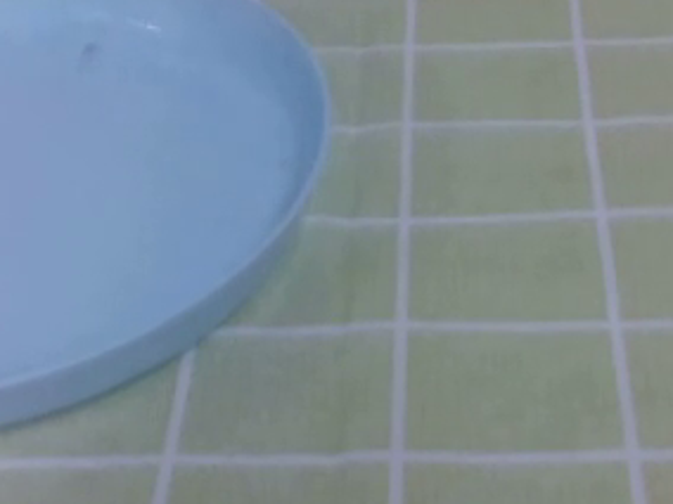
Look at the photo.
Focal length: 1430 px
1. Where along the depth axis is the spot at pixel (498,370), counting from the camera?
approx. 339 mm
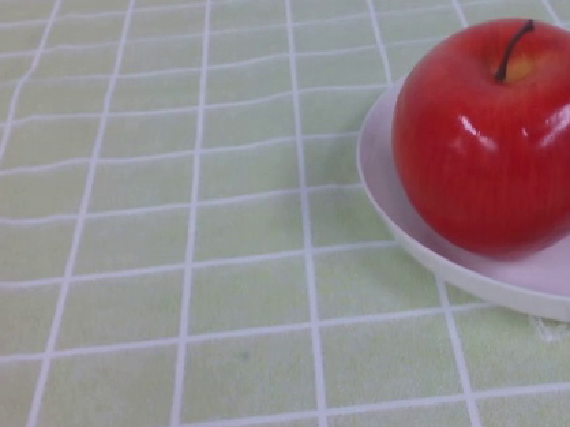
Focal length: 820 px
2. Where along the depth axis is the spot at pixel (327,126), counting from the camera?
approx. 396 mm
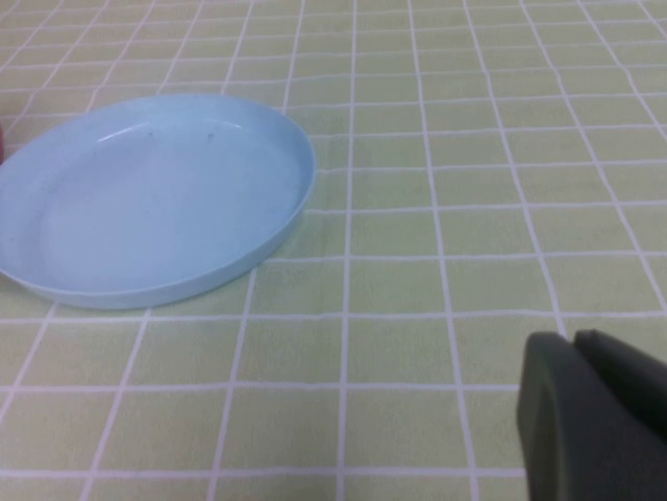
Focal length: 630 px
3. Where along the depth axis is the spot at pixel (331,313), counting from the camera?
approx. 323 mm
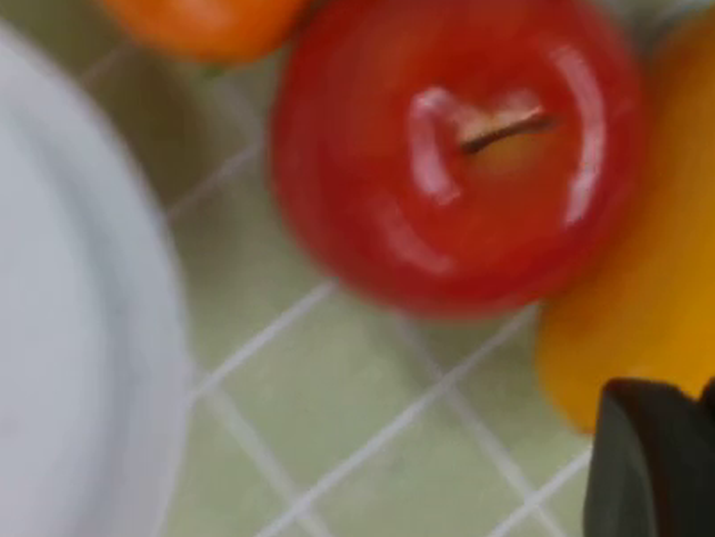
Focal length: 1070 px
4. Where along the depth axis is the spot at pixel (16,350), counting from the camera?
approx. 260 mm
